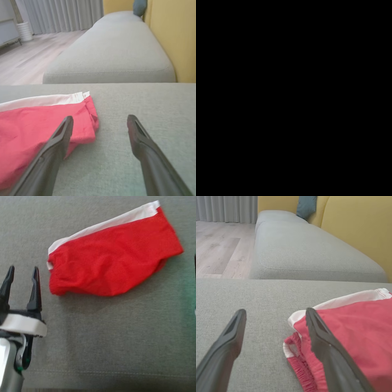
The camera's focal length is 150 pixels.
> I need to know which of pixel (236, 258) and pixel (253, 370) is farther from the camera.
pixel (236, 258)
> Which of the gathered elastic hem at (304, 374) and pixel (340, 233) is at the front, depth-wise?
gathered elastic hem at (304, 374)
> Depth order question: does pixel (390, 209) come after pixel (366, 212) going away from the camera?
nope
